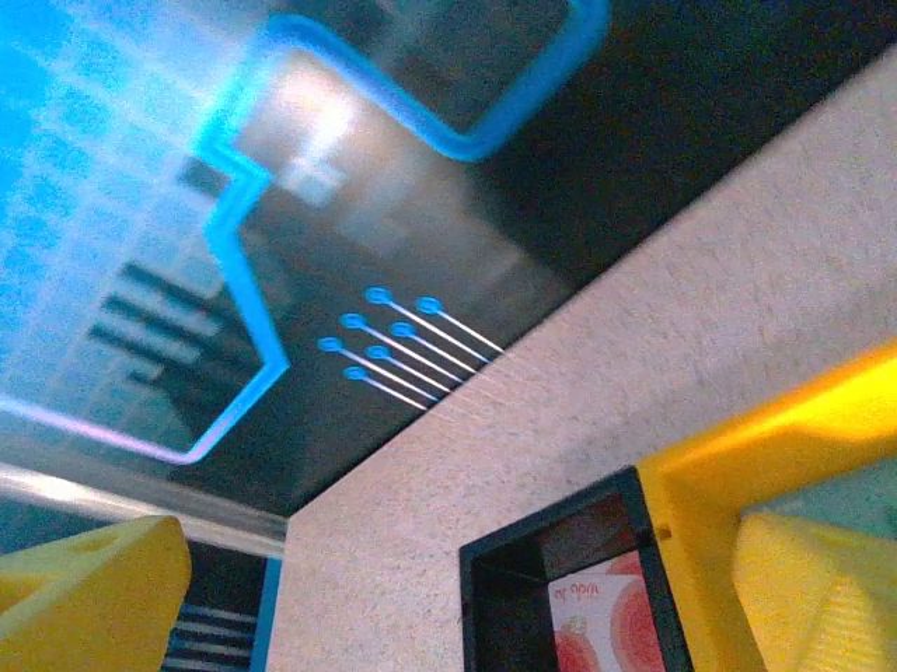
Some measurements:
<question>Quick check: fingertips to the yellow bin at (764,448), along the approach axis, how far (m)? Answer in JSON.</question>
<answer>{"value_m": 0.113}</answer>
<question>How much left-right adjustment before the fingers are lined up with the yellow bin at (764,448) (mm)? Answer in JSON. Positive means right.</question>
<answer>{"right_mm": 127}</answer>
